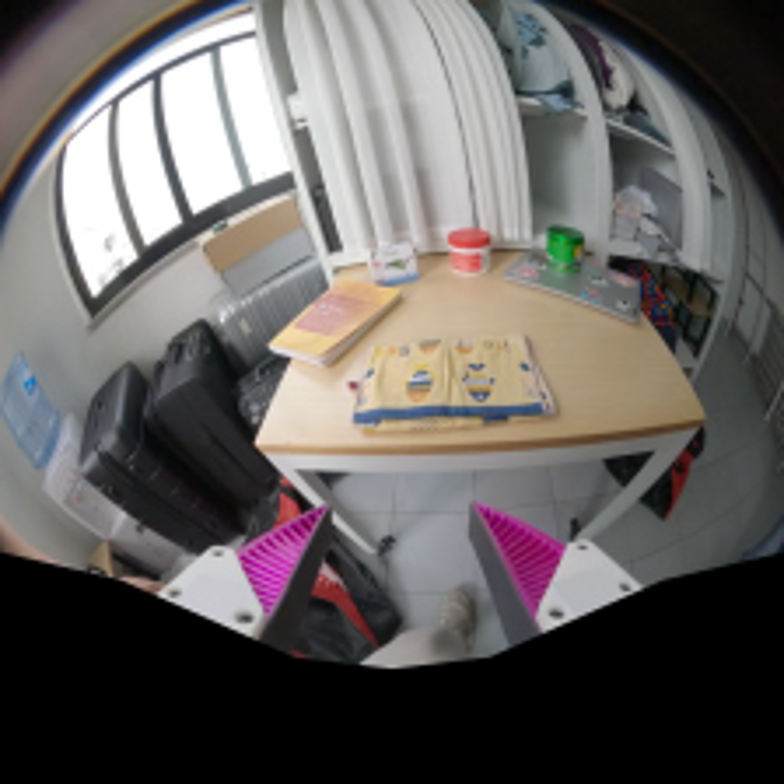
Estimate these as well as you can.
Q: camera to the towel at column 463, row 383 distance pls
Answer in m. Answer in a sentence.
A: It's about 0.410 meters away.
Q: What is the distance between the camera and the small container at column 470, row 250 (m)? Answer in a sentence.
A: It's 0.595 meters away.
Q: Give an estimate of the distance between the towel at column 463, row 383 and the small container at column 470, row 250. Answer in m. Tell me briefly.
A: Best guess: 0.352 meters.
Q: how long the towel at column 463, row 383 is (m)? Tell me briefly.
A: 0.258 meters end to end.
